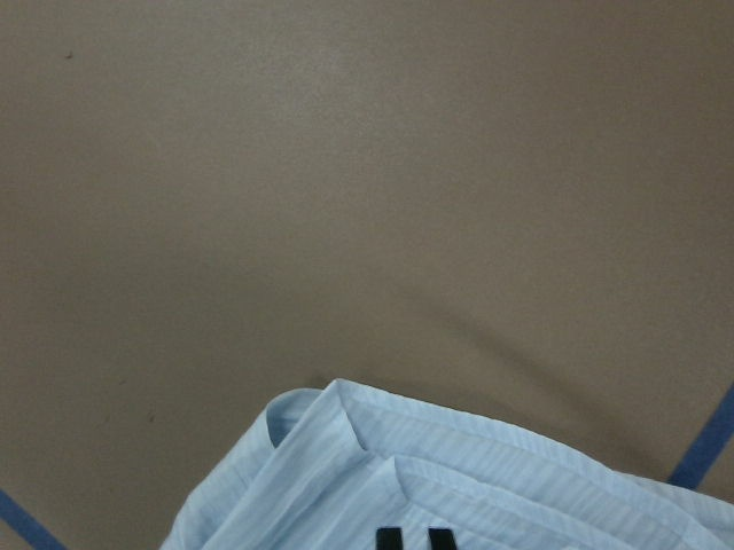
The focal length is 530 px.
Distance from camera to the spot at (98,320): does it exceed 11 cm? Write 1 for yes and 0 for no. 1
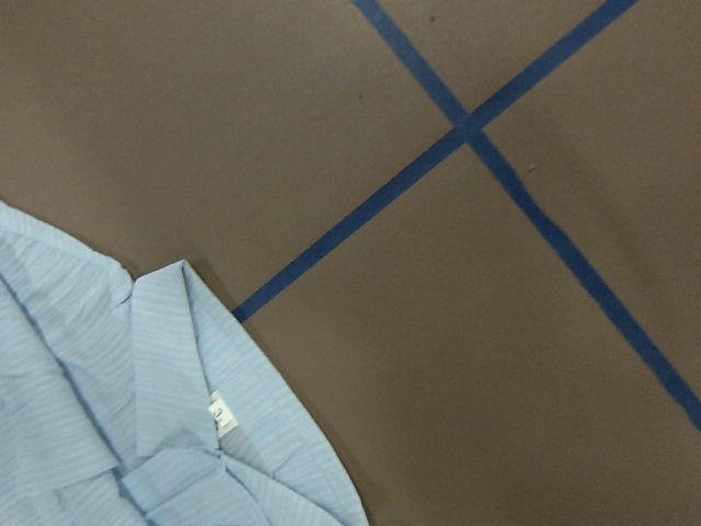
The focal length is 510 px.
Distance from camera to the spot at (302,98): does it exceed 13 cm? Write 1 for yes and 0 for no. 1
